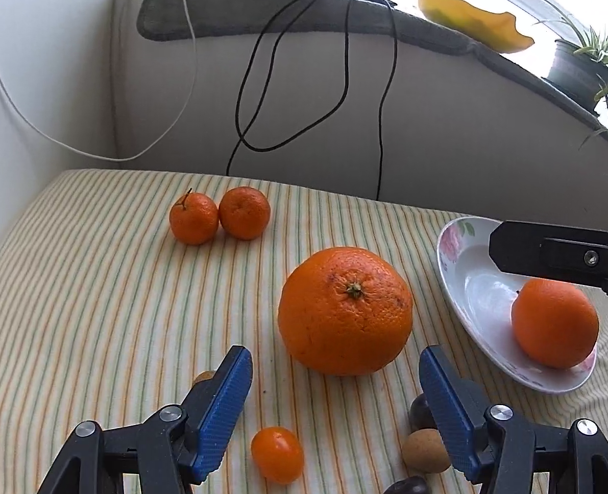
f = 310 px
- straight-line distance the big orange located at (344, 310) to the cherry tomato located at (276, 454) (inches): 2.9
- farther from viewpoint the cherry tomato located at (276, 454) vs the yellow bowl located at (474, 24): yellow bowl
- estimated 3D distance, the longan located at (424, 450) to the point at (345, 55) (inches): 14.3
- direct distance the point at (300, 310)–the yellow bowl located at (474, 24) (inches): 16.9
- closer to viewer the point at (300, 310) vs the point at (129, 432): point at (129, 432)
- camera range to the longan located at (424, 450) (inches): 4.8
